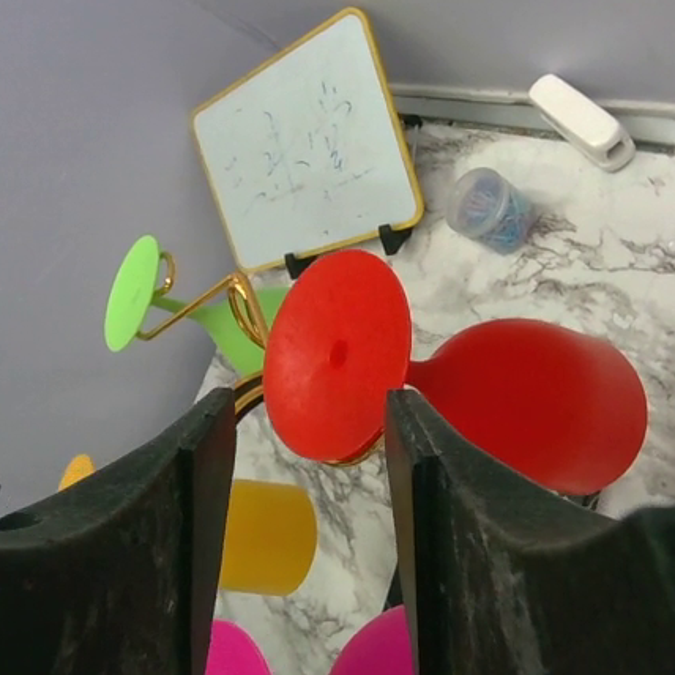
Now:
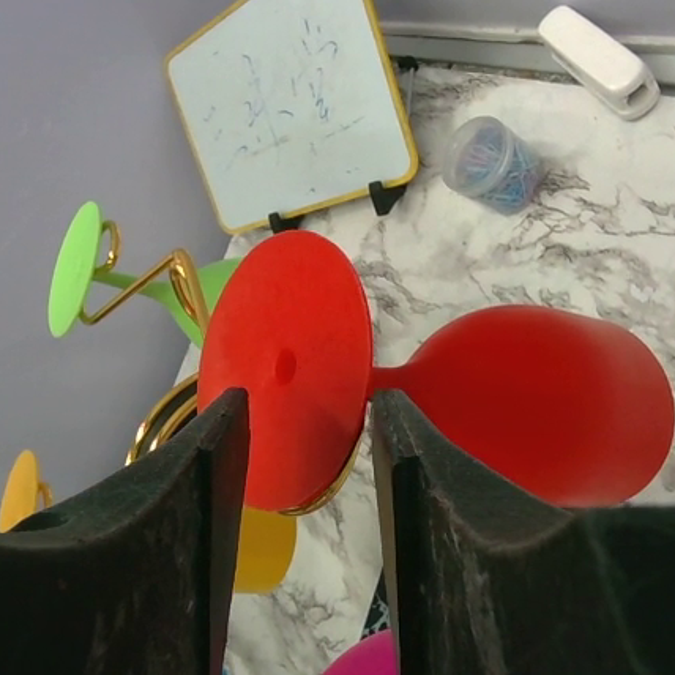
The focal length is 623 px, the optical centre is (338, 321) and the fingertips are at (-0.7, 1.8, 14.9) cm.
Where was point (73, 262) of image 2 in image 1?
[130, 287]
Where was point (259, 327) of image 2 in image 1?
[318, 325]
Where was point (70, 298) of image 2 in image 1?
[126, 319]
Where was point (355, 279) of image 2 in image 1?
[399, 287]
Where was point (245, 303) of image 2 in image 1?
[305, 307]
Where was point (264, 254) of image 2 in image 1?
[321, 269]
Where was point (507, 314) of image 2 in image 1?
[512, 325]
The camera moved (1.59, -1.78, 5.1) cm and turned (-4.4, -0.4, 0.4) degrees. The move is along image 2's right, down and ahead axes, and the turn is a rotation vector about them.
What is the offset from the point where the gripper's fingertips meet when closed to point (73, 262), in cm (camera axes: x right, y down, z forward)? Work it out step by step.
Match in image 1: (130, 287)
Lens distortion: small
Without the rotation = (130, 287) rotated by (4.4, 0.4, -0.4) degrees = (133, 240)
Parallax in x = 133 - 73 = 60 px
Pixels from centre = 133 - 338 = -205 px
Depth = (focal length * move right - pixels from centre * move ahead) / parallax = (623 * 1.59 - (-205) * 5.1) / 60 = (990.57 - (-1045.5)) / 60 = 2036.07 / 60 = 33.9 cm
Right of the camera = (x - centre x) * depth / focal length = (73 - 338) * 33.9 / 623 = -14.4 cm
Down from the camera = (y - centre y) * depth / focal length = (262 - 321) * 33.9 / 623 = -3.2 cm
From the fingertips = (right, down, depth) - fingertips = (-14.4, -3.2, 33.9) - (-0.7, 1.8, 14.9) = (-13.7, -5.0, 19.0) cm
Between the fingers? no
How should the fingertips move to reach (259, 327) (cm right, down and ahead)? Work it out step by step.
Match in image 1: (318, 325)
Lens distortion: small
Without the rotation = (318, 325) rotated by (4.4, 0.4, -0.4) degrees = (322, 277)
Parallax in x = 322 - 259 = 63 px
Pixels from centre = 322 - 338 = -16 px
Depth = (focal length * move right - pixels from centre * move ahead) / parallax = (623 * 1.59 - (-16) * 5.1) / 63 = (990.57 - (-81.6)) / 63 = 1072.17 / 63 = 17.0 cm
Right of the camera = (x - centre x) * depth / focal length = (259 - 338) * 17.0 / 623 = -2.2 cm
Down from the camera = (y - centre y) * depth / focal length = (327 - 321) * 17.0 / 623 = 0.2 cm
From the fingertips = (right, down, depth) - fingertips = (-2.2, 0.2, 17.0) - (-0.7, 1.8, 14.9) = (-1.5, -1.6, 2.1) cm
Between the fingers? no
